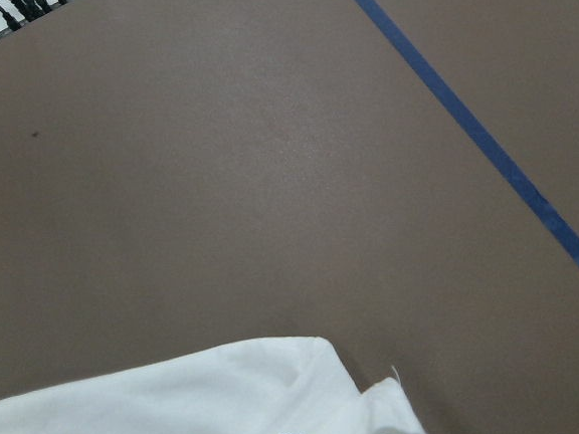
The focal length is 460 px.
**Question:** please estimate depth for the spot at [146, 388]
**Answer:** ~227 mm

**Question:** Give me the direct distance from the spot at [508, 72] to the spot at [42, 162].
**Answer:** ~276 mm

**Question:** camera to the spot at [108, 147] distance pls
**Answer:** ~274 mm

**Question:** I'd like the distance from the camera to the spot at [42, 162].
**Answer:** ~274 mm

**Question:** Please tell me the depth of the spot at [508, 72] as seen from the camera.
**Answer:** ~267 mm

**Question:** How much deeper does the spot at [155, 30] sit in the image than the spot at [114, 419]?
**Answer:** ~75 mm

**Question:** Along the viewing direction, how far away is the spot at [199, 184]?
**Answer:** ~261 mm

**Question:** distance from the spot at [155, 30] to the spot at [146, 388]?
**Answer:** ~216 mm

